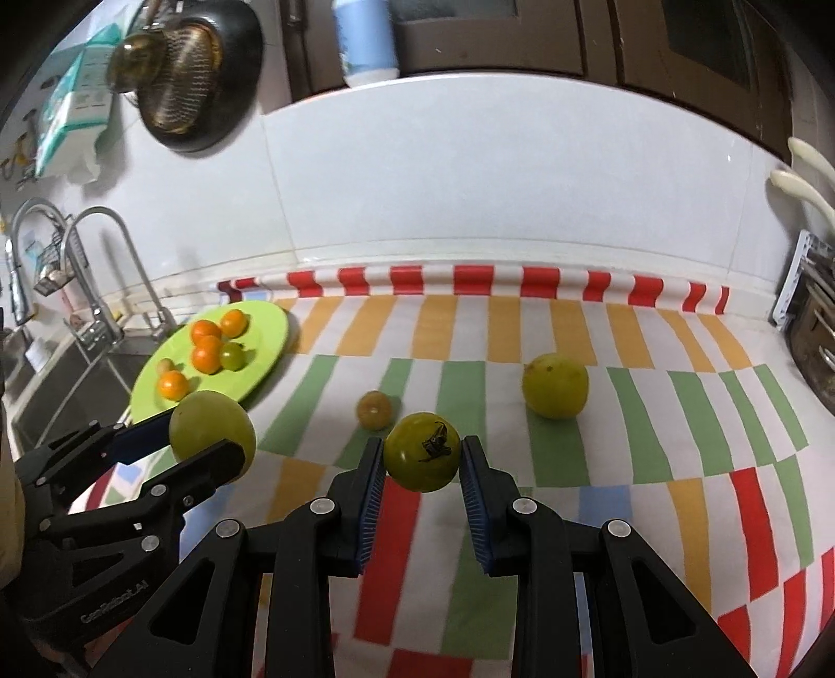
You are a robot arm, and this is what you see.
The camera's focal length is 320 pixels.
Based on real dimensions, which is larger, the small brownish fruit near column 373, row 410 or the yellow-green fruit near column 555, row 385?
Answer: yellow-green fruit
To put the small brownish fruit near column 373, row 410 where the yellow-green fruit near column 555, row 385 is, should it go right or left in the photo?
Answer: right
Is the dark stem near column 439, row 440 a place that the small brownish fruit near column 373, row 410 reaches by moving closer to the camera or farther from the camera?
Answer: closer
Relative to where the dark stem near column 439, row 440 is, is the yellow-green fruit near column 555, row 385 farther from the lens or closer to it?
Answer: farther
